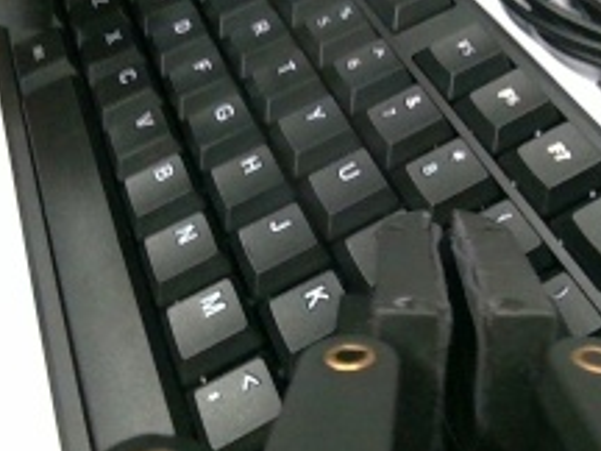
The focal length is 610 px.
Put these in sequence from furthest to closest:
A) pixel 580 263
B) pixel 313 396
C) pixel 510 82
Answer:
pixel 510 82, pixel 580 263, pixel 313 396

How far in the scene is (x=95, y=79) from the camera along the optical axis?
0.570ft

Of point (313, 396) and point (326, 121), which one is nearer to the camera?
point (313, 396)

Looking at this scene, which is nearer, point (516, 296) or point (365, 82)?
point (516, 296)

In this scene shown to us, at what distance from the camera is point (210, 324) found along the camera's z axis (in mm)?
124

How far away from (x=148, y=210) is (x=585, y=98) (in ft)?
0.375

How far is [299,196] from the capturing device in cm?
13.9

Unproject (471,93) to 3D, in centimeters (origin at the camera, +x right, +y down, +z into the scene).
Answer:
(4.1, -3.1, 14.0)

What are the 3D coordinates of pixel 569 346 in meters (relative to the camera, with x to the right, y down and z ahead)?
(0.030, 0.014, 0.065)

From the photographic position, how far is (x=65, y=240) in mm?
147

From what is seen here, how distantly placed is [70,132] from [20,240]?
33mm

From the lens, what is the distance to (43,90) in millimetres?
177

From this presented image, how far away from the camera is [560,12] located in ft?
0.509

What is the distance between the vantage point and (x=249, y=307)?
5.02 inches

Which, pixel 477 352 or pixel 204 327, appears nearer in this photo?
pixel 477 352

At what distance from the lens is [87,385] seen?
126 mm

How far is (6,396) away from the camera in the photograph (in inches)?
5.85

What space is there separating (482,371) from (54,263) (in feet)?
0.364

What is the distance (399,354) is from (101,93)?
0.423 feet

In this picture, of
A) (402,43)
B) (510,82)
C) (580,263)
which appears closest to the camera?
(580,263)

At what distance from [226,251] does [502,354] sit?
0.080 metres

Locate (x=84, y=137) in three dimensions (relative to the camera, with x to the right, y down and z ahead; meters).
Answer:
(-0.055, -0.023, 0.163)

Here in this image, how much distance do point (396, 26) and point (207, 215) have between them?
0.070 metres
